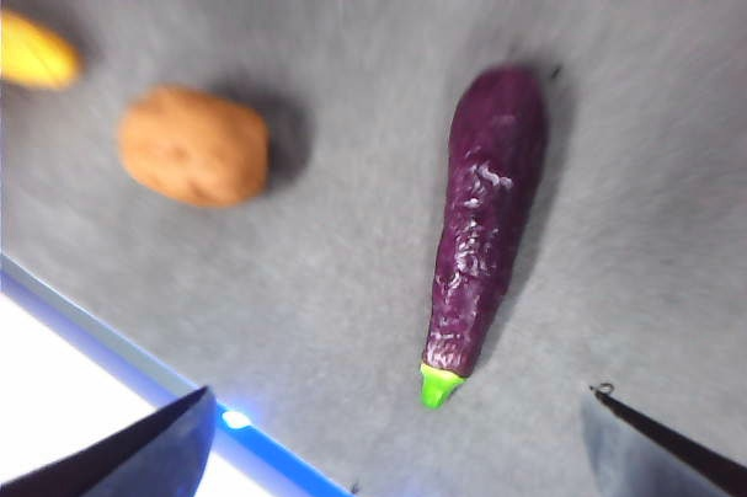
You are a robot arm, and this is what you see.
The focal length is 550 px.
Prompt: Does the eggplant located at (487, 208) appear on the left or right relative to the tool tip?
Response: right

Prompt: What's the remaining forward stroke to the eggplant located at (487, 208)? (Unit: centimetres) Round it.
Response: about 13 centimetres

